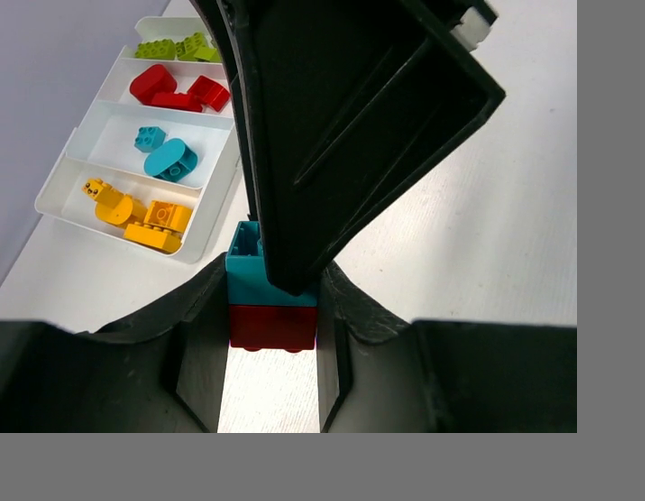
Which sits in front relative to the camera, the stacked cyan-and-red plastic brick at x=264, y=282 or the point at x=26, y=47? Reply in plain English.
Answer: Closer: the stacked cyan-and-red plastic brick at x=264, y=282
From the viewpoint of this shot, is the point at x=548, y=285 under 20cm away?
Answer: No
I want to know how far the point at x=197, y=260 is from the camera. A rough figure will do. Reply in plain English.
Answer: The depth is 42cm.
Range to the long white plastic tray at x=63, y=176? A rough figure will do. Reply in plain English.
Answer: The camera is 51cm from the long white plastic tray at x=63, y=176.
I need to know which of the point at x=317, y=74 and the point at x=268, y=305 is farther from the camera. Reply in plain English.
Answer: The more distant is the point at x=268, y=305.
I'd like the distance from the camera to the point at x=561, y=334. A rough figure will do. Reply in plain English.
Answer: Approximately 3cm.
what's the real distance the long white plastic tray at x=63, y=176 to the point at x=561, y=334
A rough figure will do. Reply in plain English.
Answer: Estimated: 60cm.
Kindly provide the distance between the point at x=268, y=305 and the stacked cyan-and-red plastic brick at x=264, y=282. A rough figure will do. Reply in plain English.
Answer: About 1cm.
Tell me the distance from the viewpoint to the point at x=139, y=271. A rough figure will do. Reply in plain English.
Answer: 44cm.
